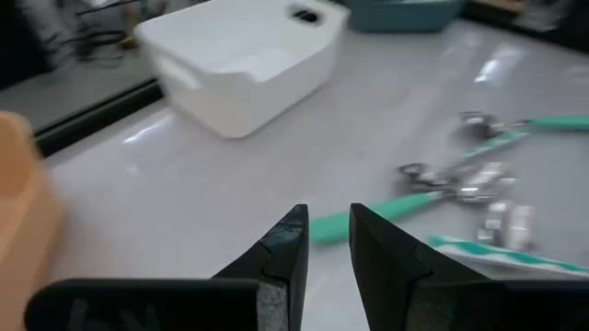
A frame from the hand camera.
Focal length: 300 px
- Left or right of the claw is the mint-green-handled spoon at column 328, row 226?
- Right, as far as I can tell.
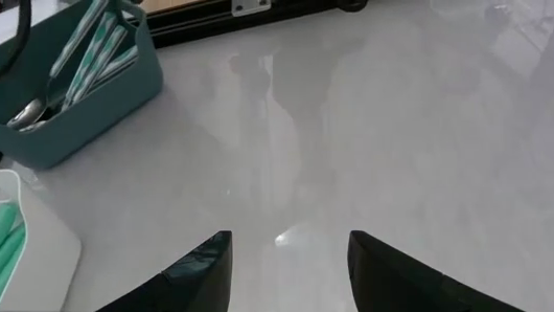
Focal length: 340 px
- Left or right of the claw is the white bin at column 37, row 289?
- Left, as far as I can tell.
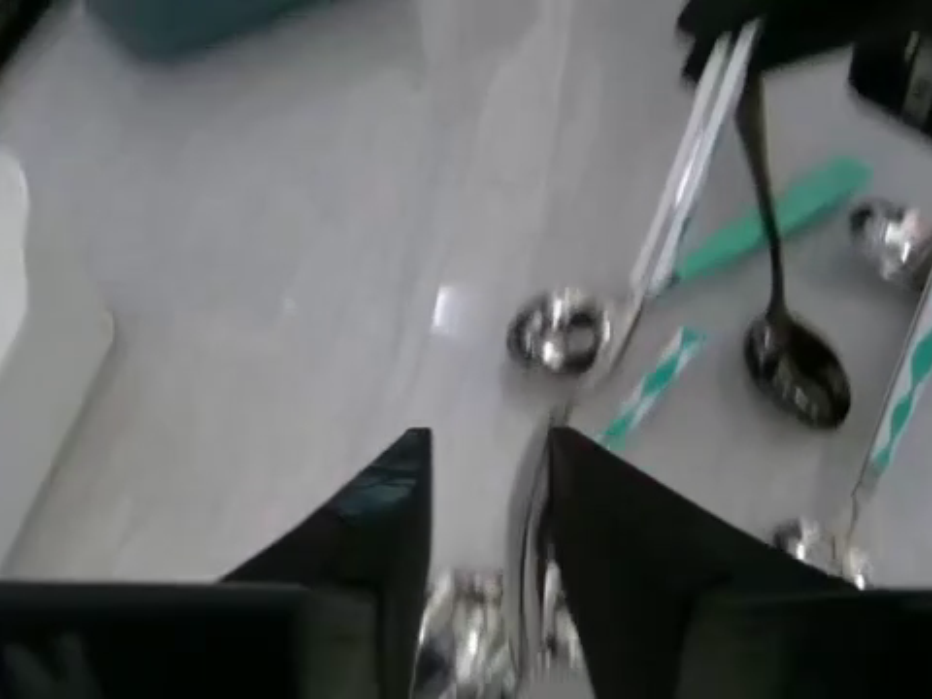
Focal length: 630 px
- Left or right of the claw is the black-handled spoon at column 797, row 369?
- Right, as far as I can tell.
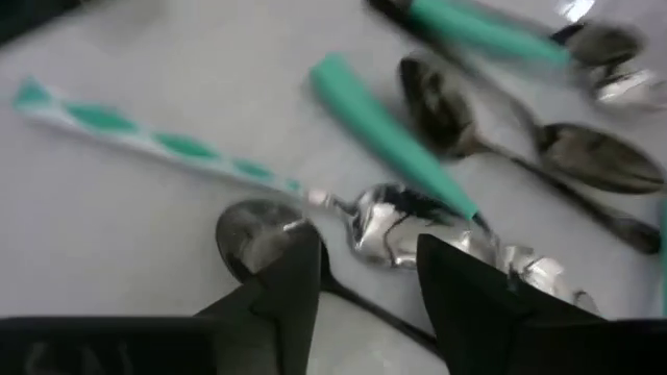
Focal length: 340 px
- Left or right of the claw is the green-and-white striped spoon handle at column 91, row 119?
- Left, as far as I can tell.
